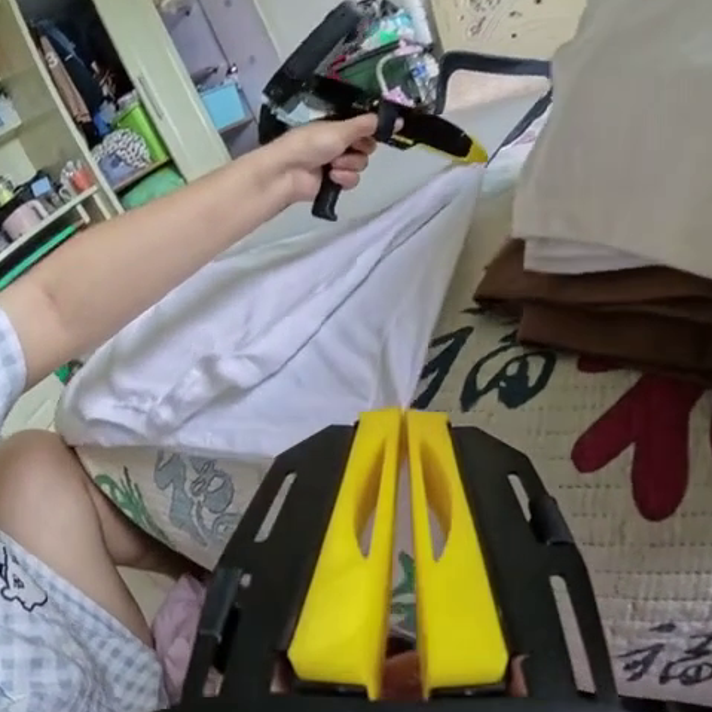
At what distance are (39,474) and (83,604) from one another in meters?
0.186

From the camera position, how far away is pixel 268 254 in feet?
1.958

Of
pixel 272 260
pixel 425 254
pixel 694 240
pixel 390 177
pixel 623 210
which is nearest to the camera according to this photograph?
pixel 694 240

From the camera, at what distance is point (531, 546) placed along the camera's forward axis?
7.0 centimetres

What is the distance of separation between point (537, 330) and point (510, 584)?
8.18 inches

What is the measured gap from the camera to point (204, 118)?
2508 millimetres

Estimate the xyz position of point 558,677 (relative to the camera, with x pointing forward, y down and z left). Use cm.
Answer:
(4.6, 4.8, -3.0)

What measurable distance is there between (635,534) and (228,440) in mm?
280

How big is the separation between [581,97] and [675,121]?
0.181ft

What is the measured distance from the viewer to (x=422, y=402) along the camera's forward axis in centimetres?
25.9

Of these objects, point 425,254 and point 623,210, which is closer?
point 623,210

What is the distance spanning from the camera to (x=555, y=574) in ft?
0.209

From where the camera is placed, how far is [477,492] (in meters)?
0.085

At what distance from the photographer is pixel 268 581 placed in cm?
6.8

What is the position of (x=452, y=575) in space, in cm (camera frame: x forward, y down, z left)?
(6.6, 3.9, -1.7)

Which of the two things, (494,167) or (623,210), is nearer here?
(623,210)

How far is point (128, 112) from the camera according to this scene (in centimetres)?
213.3

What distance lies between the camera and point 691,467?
0.156m

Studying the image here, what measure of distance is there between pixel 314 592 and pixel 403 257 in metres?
0.340

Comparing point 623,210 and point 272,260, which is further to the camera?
point 272,260

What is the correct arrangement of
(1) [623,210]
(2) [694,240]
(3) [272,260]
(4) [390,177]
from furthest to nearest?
(4) [390,177]
(3) [272,260]
(1) [623,210]
(2) [694,240]

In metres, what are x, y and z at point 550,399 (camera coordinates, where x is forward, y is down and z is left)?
(0.216, 0.022, -0.109)

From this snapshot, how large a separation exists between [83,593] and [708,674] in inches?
25.87
